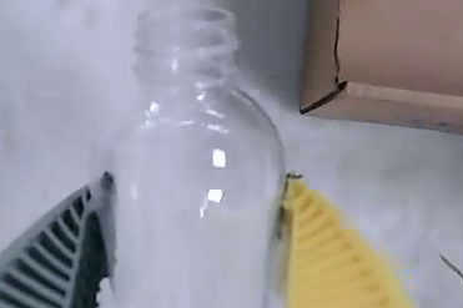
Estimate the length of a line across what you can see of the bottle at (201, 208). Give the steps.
Real span ≈ 3.5 cm
Endpoints: (112, 208), (277, 208)
Apparent span = 277 − 112 = 165 px
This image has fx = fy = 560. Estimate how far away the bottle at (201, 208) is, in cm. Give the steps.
Depth = focal length × real span ÷ apparent span = 560 × 3.5 ÷ 165 = 11.9 cm
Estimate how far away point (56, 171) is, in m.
0.215
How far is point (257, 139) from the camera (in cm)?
12.2
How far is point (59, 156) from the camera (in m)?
0.216
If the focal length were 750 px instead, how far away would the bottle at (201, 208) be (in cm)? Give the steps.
Depth = focal length × real span ÷ apparent span = 750 × 3.5 ÷ 165 = 15.9 cm
